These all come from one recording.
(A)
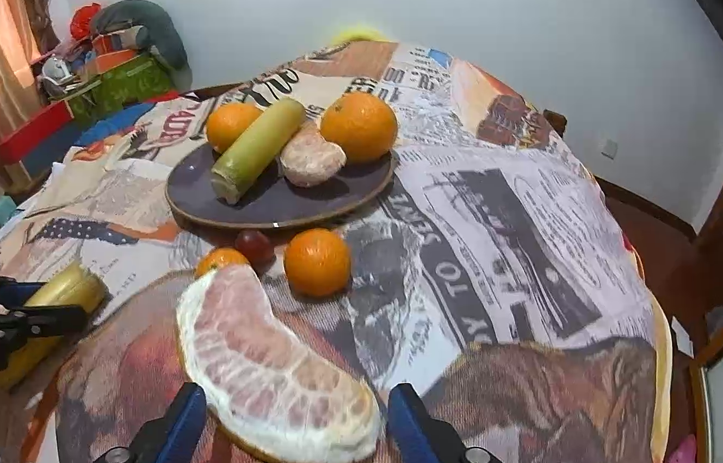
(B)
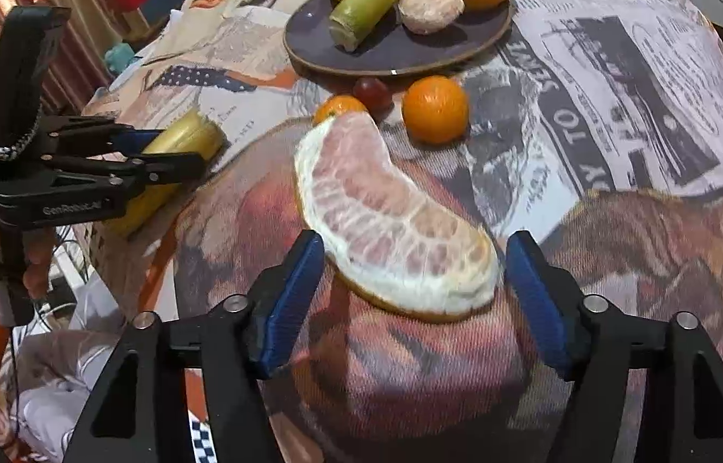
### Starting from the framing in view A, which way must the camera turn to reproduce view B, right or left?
Left.

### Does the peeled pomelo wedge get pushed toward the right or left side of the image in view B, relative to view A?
Right.

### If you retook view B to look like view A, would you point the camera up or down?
Up.

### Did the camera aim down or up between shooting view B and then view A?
Up.

